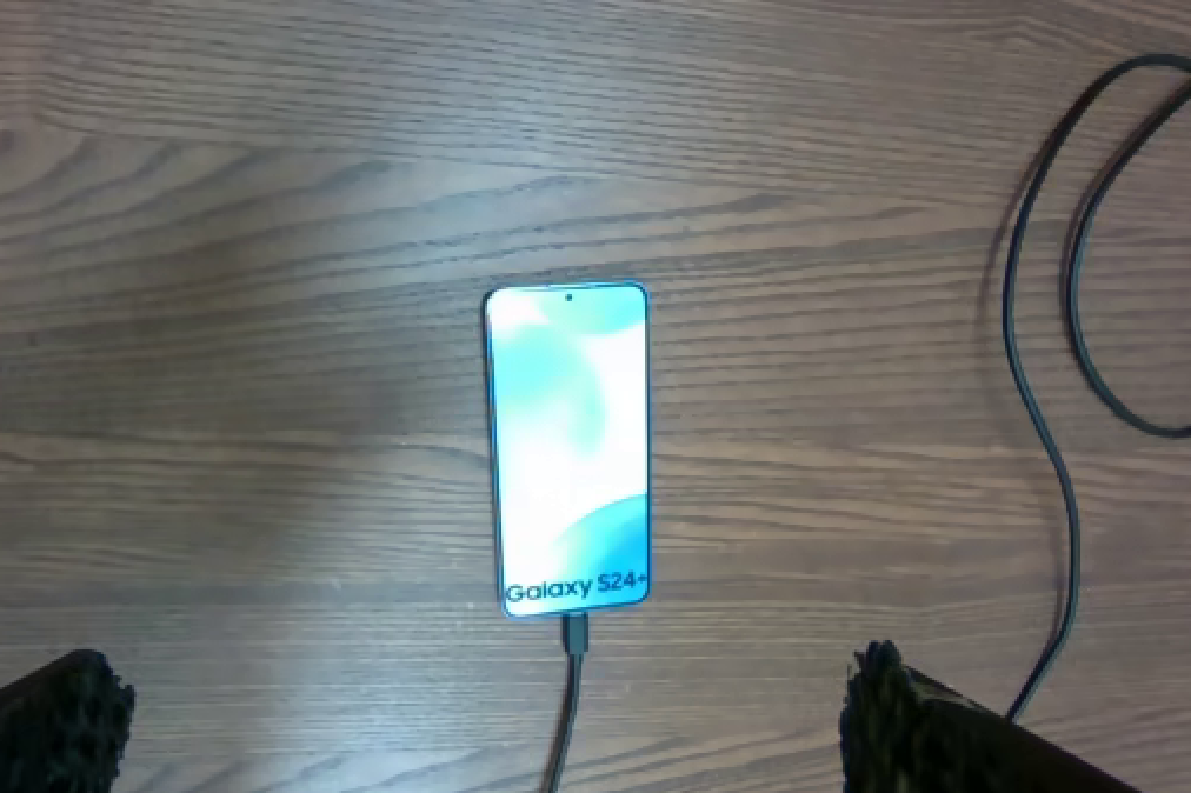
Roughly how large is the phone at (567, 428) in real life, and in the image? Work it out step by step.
Actual size ~ 15.5 cm
Edge pixels: (566, 286), (570, 610)
Size in the image = sqrt((570 - 566)**2 + (610 - 286)**2) = 324 px
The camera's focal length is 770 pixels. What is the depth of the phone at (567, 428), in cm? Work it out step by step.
Distance from the camera = focal length * actual size / size in the image = 770 * 15.5 / 324 = 36.8 cm
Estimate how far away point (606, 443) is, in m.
0.359
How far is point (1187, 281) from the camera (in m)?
0.409
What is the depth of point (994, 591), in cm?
42.9
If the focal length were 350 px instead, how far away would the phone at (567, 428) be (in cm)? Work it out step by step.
Distance from the camera = focal length * actual size / size in the image = 350 * 15.5 / 324 = 16.7 cm
